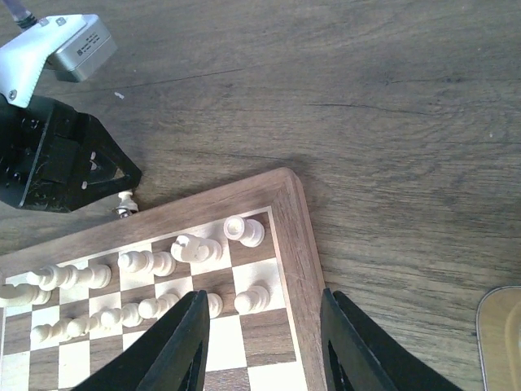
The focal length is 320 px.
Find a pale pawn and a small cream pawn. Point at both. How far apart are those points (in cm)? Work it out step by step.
Pale pawn: at (190, 248), depth ≈ 19.0 cm
Small cream pawn: at (247, 231), depth ≈ 19.1 cm
Offset in the image plane ≈ 3.5 cm
Depth offset = 19.1 - 19.0 = 0.1 cm
Straight-line distance = √(offset in the image plane² + depth offset²) = √(3.5² + 0.1²) = 3.5 cm
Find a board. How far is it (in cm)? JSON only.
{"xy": [269, 349], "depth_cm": 18.6}
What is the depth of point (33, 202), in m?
0.179
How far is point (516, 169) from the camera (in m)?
0.184
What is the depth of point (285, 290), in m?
0.190
